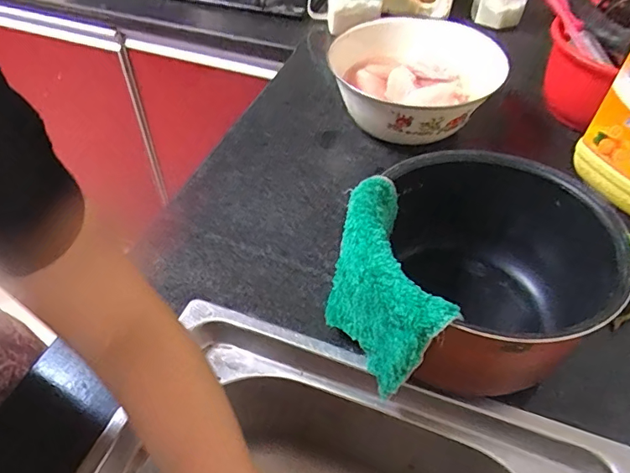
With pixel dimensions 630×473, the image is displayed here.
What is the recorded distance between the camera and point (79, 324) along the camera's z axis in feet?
0.946

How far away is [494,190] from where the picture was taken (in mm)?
454

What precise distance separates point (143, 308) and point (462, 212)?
1.049 ft

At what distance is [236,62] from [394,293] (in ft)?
2.259

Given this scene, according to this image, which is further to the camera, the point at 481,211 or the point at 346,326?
the point at 481,211

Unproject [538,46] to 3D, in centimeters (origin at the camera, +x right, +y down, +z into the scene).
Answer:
(35.1, -29.4, 79.8)

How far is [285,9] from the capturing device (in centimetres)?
86.3

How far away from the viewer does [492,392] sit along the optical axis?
0.362m

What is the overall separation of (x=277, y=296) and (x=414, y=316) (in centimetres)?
18.5

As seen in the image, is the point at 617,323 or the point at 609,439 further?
the point at 617,323

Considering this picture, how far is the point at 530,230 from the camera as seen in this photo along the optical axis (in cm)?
45.6

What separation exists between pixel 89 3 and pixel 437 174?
77.1 cm

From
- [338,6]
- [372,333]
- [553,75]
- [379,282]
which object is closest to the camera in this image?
[379,282]

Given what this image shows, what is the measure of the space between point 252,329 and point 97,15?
2.513 feet

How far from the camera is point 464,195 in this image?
47.0 cm

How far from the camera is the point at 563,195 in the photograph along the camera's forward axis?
42.6 centimetres

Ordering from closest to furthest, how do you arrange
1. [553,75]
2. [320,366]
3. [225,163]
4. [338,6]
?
[320,366]
[225,163]
[553,75]
[338,6]

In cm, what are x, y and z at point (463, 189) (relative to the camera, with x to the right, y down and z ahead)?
(14.2, -4.2, 46.7)

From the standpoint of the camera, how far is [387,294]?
32.9 cm

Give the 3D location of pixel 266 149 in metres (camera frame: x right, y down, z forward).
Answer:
(-0.063, -0.109, 0.624)

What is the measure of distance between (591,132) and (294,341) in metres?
0.407

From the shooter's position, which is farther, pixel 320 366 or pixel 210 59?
pixel 210 59

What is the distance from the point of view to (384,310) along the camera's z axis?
0.338 m
